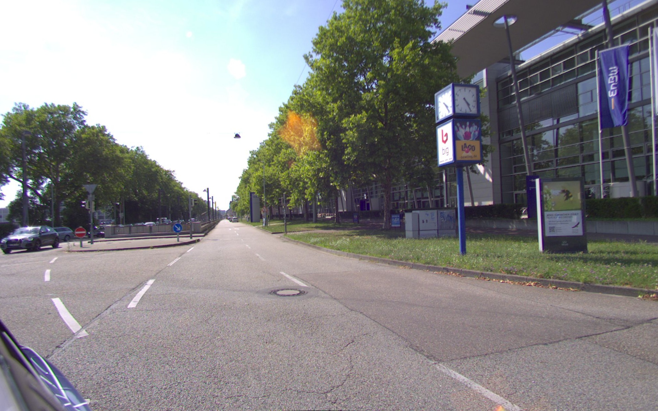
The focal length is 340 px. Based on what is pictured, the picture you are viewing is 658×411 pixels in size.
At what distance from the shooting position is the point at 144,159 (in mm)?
77290

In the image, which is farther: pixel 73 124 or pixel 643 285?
pixel 73 124

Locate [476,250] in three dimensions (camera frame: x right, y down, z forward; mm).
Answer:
(5084, 1504, 11428)

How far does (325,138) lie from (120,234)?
871 inches

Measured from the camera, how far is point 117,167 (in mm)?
44016

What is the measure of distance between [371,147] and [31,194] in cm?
4533

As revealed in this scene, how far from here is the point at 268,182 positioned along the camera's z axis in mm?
49089

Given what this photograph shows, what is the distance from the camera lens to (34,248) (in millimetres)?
22125

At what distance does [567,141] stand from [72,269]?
151ft

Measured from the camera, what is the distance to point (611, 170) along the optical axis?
3529cm

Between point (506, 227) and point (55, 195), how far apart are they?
176 feet

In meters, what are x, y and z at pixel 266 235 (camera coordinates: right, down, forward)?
(-5.74, 3.01, 34.16)

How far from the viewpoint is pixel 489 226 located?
2536cm

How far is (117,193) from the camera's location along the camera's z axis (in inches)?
2501

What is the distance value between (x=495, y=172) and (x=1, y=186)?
6035cm

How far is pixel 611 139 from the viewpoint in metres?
34.6

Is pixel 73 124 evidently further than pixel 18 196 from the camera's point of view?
Yes

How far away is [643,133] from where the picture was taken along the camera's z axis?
31.9 metres

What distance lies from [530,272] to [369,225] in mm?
31761

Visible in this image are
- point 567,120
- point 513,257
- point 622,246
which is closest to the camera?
point 513,257

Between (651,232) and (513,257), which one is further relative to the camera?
(651,232)

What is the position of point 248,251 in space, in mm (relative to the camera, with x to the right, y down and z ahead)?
(-3849, 2324, 17399)

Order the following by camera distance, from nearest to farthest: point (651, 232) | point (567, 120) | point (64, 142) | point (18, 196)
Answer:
1. point (651, 232)
2. point (567, 120)
3. point (18, 196)
4. point (64, 142)
